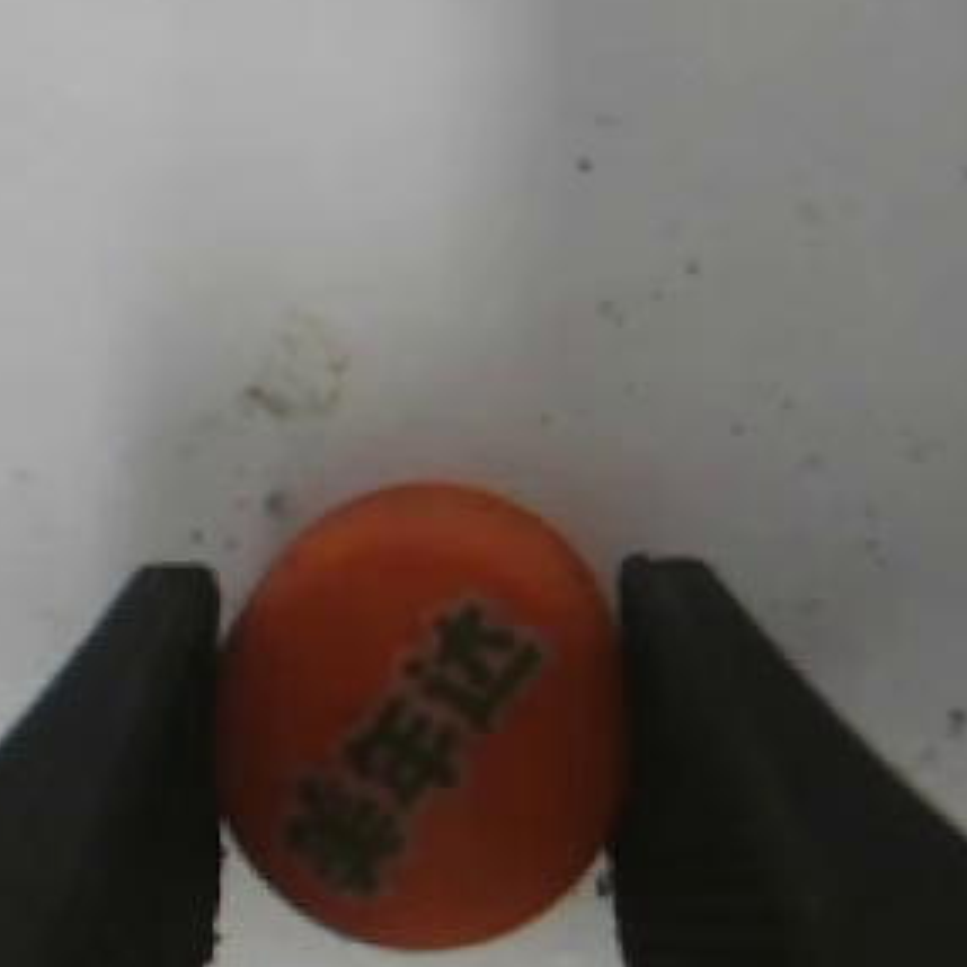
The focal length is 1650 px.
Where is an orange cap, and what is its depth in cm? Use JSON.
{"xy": [420, 664], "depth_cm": 10.7}
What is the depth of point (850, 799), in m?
0.086
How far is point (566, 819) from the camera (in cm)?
10.8
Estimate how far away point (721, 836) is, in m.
0.087
